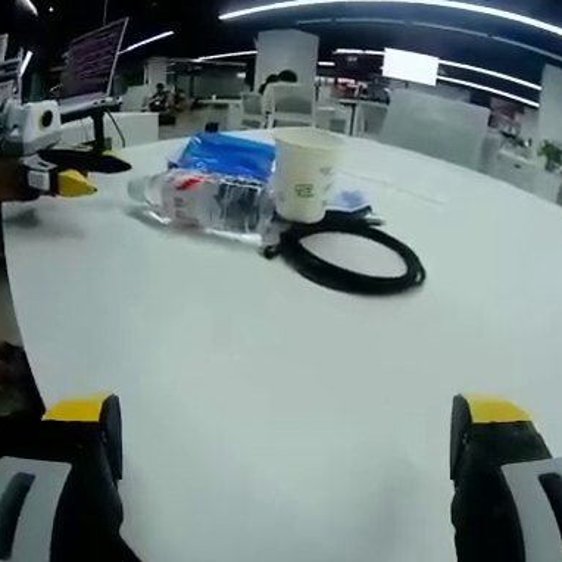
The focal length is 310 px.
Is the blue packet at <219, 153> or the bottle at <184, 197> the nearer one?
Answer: The bottle.
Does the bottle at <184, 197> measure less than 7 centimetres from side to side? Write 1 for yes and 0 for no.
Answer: 1
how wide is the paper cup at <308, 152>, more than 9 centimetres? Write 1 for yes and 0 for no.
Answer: 0
